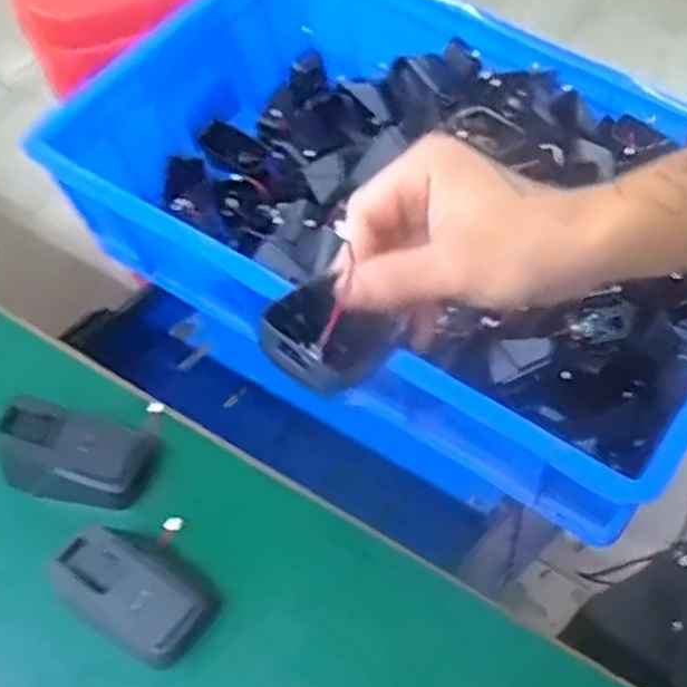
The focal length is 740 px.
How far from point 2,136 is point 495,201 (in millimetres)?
1467

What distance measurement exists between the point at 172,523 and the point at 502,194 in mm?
218

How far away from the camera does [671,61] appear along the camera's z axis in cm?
181.0

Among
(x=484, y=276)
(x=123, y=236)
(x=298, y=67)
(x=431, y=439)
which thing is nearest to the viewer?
(x=484, y=276)

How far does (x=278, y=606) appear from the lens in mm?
349

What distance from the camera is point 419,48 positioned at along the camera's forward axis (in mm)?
862

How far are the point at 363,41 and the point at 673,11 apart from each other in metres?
1.183

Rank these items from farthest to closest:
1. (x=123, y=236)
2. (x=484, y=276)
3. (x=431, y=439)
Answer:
(x=123, y=236) > (x=431, y=439) > (x=484, y=276)

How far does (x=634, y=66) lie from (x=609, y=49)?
0.072 m

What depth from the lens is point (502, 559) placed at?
102.7 cm

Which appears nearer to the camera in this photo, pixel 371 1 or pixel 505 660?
pixel 505 660

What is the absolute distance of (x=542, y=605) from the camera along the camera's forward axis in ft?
3.294

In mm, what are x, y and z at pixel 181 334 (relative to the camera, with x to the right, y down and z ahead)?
(-176, -4, 890)

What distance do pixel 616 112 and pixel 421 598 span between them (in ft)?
1.854

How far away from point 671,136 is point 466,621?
572 millimetres

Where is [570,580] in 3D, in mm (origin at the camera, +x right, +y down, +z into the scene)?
(328, 345, 1007)

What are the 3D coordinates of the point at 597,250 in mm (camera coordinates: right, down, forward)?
(112, -41, 324)

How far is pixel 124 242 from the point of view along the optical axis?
2.690ft

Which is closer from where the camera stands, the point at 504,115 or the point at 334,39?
the point at 504,115

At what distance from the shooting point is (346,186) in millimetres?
723

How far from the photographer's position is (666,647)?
0.364m

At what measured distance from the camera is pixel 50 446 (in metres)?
0.378

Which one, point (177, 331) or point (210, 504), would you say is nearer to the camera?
point (210, 504)
